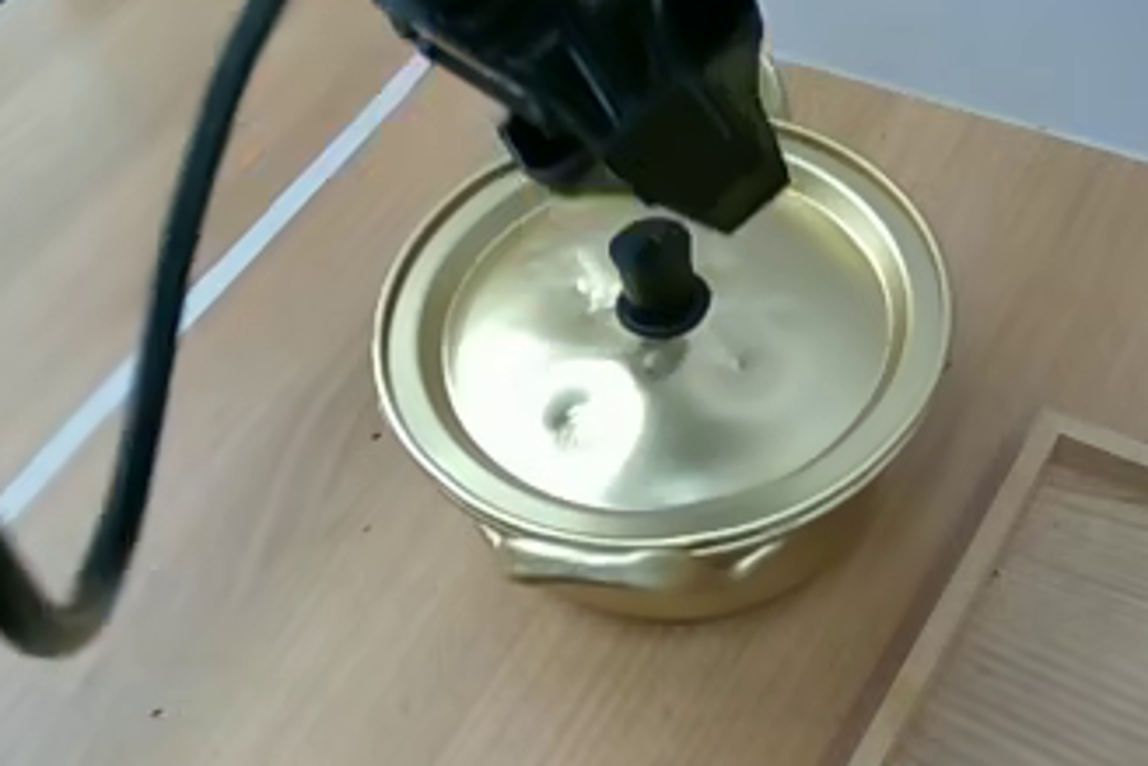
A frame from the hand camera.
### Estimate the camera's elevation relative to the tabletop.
The camera is at 14.5 in.

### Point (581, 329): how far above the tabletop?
Its height is 2.9 in.

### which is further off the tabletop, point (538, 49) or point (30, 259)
Point (538, 49) is higher.

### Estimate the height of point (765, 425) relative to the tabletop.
Its height is 2.8 in.

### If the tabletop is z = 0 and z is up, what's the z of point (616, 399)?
Its height is 2.9 in.

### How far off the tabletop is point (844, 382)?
It's 2.7 in up.

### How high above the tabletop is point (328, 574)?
Its height is 0.0 in.

